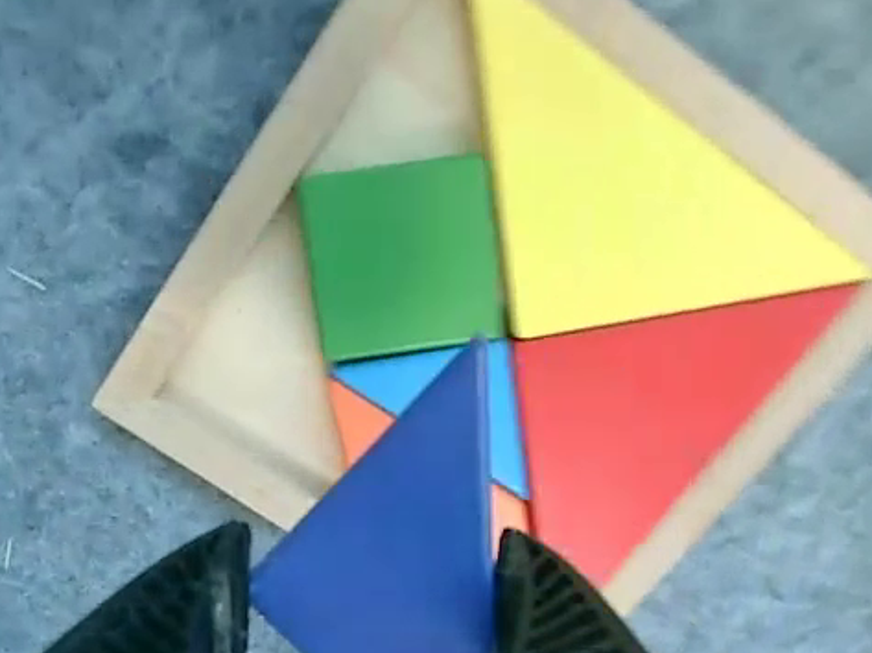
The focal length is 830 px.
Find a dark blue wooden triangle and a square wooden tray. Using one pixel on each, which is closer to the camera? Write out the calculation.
Dark blue wooden triangle: at (404, 535), depth ≈ 11.2 cm
Square wooden tray: at (244, 349), depth ≈ 17.1 cm
Depths: 11.2 < 17.1
Closer to the camera: dark blue wooden triangle
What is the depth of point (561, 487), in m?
0.170
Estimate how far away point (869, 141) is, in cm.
16.0
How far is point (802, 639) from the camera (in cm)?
19.1
